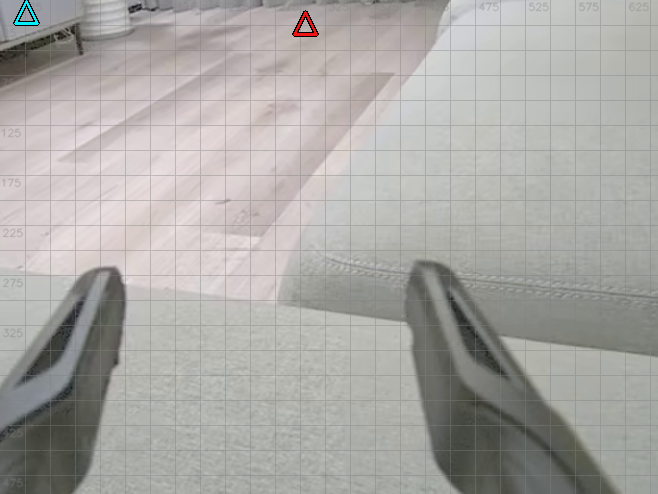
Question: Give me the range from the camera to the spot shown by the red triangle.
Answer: 3.28 m

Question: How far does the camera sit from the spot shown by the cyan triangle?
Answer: 2.67 m

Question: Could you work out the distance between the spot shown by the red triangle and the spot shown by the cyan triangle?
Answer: 1.26 m

